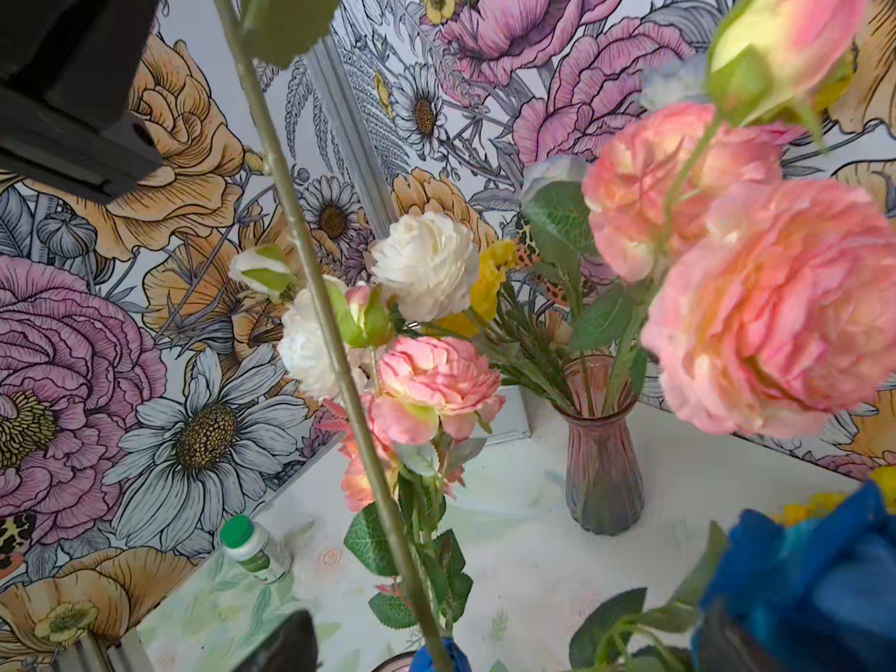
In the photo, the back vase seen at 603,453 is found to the right of the gripper.
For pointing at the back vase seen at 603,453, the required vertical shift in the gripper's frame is down.
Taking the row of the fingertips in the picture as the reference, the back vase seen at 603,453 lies above it.
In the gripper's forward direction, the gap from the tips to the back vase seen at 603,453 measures 359mm.
